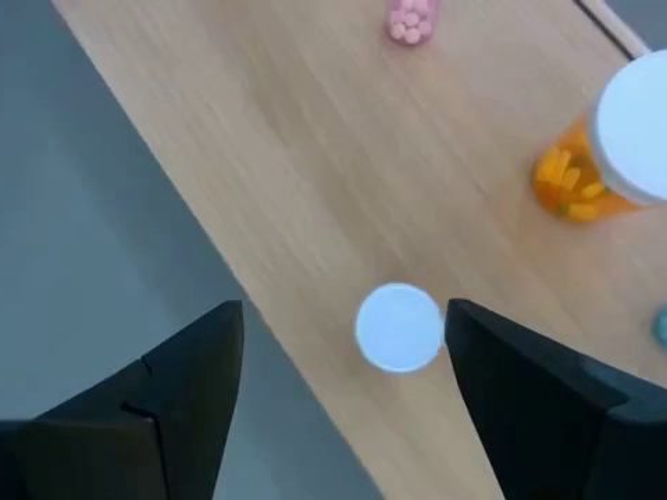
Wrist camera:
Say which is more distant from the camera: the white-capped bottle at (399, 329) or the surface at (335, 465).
The surface at (335, 465).
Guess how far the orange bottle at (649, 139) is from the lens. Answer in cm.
13.1 centimetres.
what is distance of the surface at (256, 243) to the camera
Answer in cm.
20.8 centimetres.
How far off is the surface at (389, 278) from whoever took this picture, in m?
0.200 metres.
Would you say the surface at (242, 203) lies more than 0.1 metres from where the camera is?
Yes.
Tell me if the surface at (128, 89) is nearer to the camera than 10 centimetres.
No.
